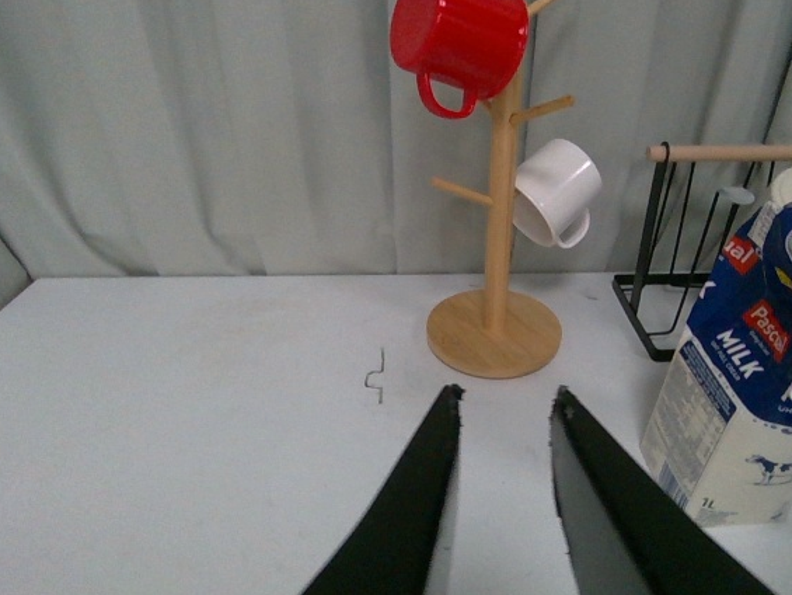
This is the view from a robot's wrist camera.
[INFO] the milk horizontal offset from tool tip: 0.162 metres to the right
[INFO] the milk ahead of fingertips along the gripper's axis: 0.155 metres
